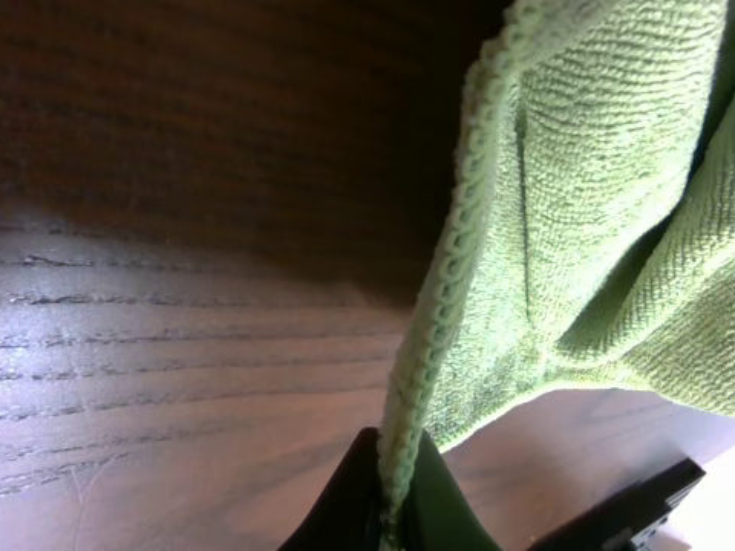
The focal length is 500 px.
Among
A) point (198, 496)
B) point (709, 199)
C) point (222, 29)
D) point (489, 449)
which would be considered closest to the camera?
point (222, 29)

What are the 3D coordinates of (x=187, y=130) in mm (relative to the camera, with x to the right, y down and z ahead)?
(-27, -22, 76)

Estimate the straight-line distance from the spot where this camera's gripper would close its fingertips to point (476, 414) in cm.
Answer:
4.9

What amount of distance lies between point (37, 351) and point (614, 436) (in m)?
0.317

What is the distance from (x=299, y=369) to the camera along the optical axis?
0.391 feet

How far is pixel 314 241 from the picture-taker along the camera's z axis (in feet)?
0.327

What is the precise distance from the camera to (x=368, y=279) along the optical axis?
114 millimetres

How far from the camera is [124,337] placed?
3.57 inches

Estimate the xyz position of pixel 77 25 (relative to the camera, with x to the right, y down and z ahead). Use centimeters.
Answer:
(-3.6, -3.1, 6.2)

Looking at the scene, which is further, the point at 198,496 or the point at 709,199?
the point at 198,496

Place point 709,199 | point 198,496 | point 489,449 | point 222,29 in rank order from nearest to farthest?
point 222,29 → point 709,199 → point 198,496 → point 489,449

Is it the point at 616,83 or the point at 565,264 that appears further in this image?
the point at 565,264

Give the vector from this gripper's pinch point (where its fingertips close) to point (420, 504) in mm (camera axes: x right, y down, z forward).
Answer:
(3, -4, -31)

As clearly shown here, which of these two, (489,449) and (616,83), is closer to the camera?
(616,83)

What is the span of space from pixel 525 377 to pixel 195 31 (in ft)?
0.380

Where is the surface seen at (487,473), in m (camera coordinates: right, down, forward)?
(0.055, 0.091, 0.225)

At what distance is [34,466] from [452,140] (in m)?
0.104

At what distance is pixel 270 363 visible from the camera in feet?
0.371

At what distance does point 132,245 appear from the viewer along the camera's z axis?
0.082 metres

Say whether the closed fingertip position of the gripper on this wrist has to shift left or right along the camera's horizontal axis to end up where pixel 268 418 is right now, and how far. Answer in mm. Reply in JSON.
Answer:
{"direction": "left", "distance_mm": 28}

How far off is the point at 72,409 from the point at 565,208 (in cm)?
10.3

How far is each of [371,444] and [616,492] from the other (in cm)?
42.3

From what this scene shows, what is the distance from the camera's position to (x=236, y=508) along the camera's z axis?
0.139 m

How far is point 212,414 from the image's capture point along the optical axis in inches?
4.45

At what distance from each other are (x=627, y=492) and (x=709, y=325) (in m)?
0.399

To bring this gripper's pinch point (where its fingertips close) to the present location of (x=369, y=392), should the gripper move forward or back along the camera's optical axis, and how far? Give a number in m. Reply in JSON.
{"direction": "forward", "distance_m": 0.044}

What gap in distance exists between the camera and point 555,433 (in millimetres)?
242
